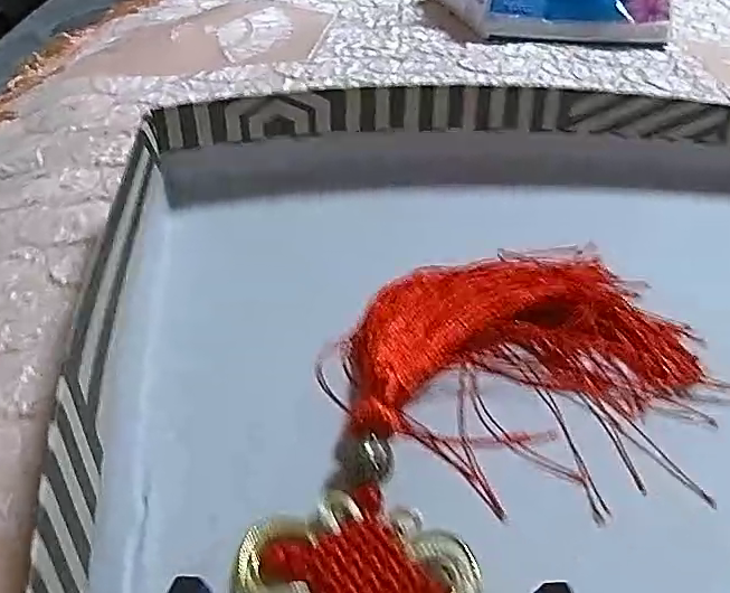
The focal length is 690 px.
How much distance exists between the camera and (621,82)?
0.352 meters

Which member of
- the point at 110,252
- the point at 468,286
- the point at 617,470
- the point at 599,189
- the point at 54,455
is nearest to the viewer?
the point at 54,455

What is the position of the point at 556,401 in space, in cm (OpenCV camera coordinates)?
(4.9, 2.6, 16.9)

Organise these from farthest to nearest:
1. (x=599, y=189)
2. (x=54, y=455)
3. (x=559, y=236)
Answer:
(x=599, y=189), (x=559, y=236), (x=54, y=455)

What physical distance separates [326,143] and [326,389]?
10.1cm

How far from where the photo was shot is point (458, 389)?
0.172 metres

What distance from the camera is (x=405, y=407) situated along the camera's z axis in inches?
6.49

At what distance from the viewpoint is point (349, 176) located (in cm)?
24.3

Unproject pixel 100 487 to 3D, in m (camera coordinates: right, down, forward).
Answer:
(-0.058, 0.040, 0.137)

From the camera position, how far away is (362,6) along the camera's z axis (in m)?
0.436

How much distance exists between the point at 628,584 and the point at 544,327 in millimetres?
78

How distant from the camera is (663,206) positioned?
24.2cm

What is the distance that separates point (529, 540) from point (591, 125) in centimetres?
16.0

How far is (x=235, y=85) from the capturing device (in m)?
0.327

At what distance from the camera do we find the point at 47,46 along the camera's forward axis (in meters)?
0.408

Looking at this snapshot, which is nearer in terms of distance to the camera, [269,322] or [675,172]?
[269,322]

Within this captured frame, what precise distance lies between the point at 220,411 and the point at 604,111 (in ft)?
0.559

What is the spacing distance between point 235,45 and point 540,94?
20.8 cm

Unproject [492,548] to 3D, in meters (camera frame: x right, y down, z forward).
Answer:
(0.027, 0.053, 0.137)

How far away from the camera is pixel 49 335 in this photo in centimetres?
19.1

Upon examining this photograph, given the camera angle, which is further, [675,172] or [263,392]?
[675,172]

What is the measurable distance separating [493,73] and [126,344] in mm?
254

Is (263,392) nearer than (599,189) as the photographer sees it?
Yes
